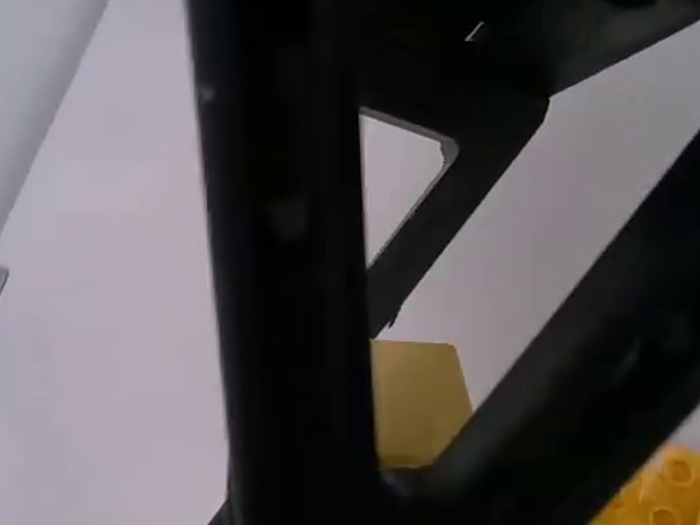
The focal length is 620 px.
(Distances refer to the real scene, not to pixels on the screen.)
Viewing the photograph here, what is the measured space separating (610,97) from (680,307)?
0.852 ft

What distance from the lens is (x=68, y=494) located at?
0.326 metres

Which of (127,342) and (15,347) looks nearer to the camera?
(127,342)

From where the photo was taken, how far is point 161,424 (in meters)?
0.316

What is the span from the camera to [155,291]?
1.146ft

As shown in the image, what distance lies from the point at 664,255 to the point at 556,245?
0.743 ft

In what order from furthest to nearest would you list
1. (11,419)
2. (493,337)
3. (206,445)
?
(11,419) → (206,445) → (493,337)

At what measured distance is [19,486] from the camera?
34.4cm

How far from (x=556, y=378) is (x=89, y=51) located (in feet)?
1.638

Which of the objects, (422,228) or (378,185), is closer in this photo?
(422,228)

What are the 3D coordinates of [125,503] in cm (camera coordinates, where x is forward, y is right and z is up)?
(30.8, -11.3, -12.2)

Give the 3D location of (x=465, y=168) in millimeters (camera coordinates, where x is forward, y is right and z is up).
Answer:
(129, 24, 20)

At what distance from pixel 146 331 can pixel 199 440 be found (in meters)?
0.075

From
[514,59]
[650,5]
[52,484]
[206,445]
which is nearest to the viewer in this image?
[650,5]

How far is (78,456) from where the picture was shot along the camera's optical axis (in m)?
0.333

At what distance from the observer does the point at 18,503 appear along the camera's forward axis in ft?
1.116

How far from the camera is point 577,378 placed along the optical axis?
0.137 ft

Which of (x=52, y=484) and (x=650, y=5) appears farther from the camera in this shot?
(x=52, y=484)

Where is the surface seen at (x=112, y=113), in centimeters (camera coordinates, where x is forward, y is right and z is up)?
(42.4, -16.3, 10.3)

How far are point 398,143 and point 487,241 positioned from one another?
7.3 centimetres

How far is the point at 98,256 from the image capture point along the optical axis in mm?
381

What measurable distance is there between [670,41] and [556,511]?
28.2 cm

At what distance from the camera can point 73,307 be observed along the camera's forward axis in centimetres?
37.5
